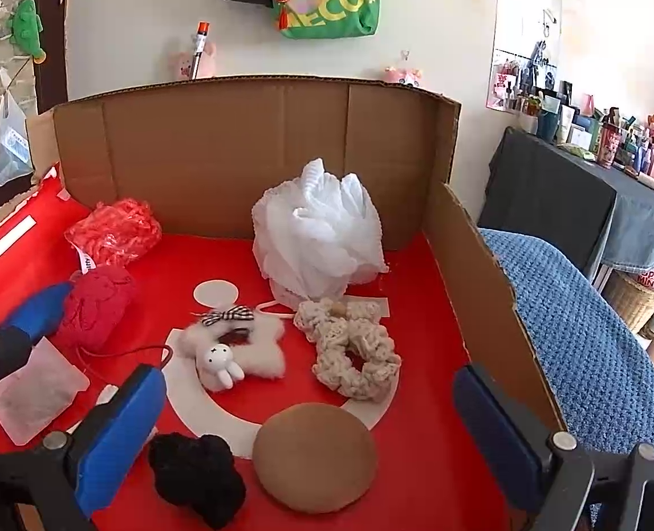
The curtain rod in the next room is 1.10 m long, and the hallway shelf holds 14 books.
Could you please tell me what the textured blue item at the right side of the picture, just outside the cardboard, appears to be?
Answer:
A blue woven fabric cover
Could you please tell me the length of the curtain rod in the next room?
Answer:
1.10 m
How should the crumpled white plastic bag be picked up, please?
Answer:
Pinch a gathered fold near the top gently and lift slowly so the thin plastic doesn't tear.
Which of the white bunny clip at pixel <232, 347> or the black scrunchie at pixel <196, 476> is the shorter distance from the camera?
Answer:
The black scrunchie.
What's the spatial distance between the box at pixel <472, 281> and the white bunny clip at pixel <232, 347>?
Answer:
5 in.
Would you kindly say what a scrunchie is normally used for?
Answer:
It is used to tie back and hold hair, such as in a ponytail.
